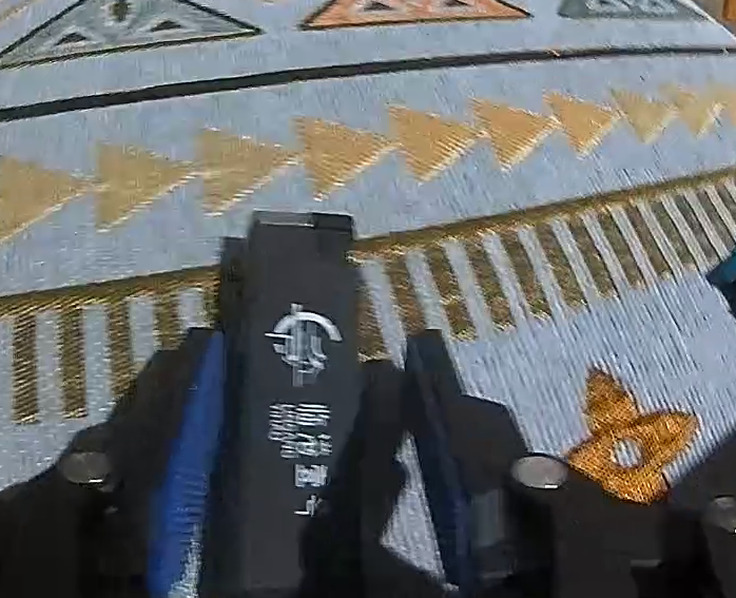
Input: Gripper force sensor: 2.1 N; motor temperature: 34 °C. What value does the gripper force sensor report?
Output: It reports 2.1 N.
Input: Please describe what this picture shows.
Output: The picture shows a dark gripper with blue-lined jaws around a black rectangular object bearing white markings, above a light fabric surface decorated with geometric patterns.
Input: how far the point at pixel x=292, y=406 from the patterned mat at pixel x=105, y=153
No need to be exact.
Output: approx 8 cm
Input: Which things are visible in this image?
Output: A black rectangular object with white markings, dark gripper jaws with blue inner surfaces, and a patterned fabric are visible.
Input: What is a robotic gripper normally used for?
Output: A robotic gripper is normally used for grasping, holding and moving objects.
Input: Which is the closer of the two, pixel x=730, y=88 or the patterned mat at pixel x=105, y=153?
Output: That's the patterned mat at pixel x=105, y=153.
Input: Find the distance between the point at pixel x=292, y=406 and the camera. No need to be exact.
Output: I'd estimate 11 cm.
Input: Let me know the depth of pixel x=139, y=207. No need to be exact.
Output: Its depth is about 14 cm.
